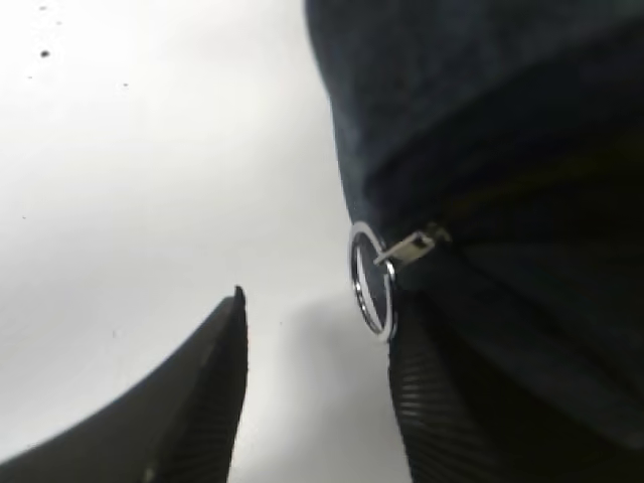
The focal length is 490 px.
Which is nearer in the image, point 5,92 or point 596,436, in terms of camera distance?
point 596,436

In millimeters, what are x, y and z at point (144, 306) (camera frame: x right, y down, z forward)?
(-65, 30, 179)

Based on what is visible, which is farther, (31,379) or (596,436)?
(31,379)

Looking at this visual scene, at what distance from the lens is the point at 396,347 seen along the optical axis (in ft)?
0.37

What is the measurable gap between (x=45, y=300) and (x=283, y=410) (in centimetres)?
9.4

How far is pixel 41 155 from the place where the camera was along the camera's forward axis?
0.667ft

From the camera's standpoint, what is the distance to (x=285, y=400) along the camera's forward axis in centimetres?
16.7

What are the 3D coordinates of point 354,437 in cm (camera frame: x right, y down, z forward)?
(1.0, 7.0, 16.3)

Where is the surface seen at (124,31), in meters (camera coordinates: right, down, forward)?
(-0.090, -0.086, 0.224)

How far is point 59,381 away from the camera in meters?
0.17

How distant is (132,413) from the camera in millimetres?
71

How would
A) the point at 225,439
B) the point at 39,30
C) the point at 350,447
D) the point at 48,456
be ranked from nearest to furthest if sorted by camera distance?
the point at 48,456
the point at 225,439
the point at 350,447
the point at 39,30

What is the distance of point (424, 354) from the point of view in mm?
92

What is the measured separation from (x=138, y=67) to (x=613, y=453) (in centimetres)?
21.7

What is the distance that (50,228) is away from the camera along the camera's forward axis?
7.50 inches

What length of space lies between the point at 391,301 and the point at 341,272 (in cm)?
6.9

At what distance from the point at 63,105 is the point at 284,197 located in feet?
0.34

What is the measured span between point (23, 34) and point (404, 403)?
8.96 inches

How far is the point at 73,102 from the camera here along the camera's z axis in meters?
0.21

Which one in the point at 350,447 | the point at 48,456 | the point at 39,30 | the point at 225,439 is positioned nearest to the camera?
the point at 48,456

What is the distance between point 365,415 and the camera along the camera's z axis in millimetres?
165

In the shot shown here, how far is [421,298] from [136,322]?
0.11m

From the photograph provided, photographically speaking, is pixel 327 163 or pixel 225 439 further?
pixel 327 163
